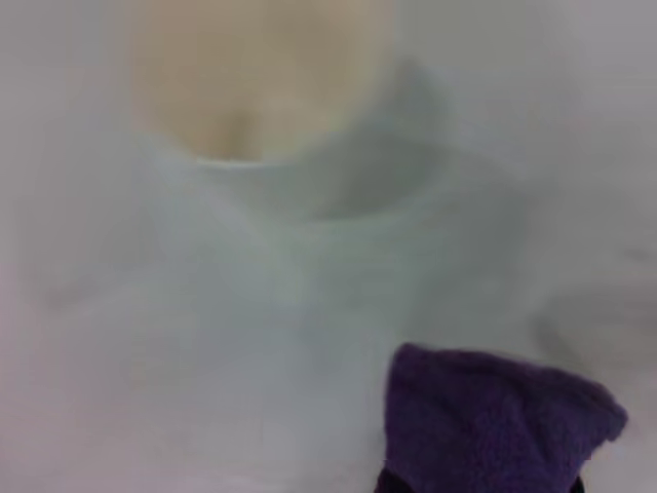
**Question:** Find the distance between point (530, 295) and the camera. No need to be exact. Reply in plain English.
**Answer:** 230 mm, roughly.

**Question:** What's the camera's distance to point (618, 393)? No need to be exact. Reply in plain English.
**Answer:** Roughly 219 mm from the viewpoint.

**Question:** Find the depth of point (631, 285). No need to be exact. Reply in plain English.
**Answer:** Roughly 230 mm from the viewpoint.

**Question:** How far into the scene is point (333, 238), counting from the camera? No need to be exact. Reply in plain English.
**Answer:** I'd say 240 mm.

